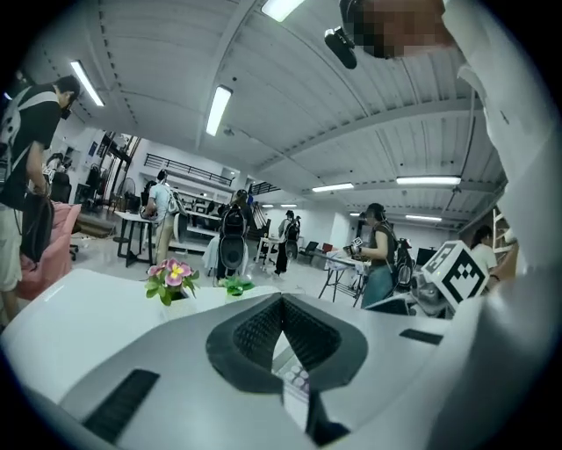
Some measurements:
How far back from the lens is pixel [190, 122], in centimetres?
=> 215.3 cm
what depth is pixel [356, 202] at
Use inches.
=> 188.7 in
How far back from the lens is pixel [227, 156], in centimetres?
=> 361.6 cm
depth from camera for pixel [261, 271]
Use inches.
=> 128.5 in
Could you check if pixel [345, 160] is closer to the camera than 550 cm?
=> Yes
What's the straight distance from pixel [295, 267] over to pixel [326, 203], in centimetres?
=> 273.4 cm
